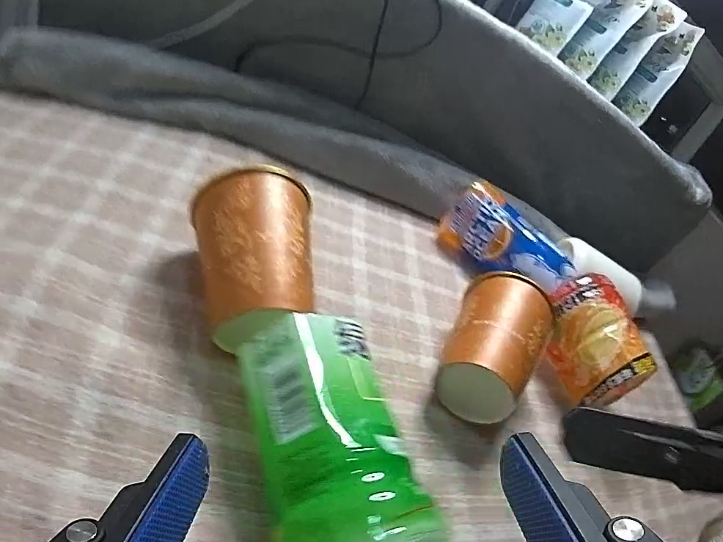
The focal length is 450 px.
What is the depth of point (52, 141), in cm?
26.4
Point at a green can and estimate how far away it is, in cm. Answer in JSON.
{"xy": [358, 534], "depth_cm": 13.3}
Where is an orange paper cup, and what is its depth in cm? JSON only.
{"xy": [252, 215], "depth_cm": 21.7}
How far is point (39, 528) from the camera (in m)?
0.130
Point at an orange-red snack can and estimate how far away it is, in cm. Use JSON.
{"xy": [598, 355], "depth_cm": 30.2}
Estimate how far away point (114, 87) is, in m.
0.303
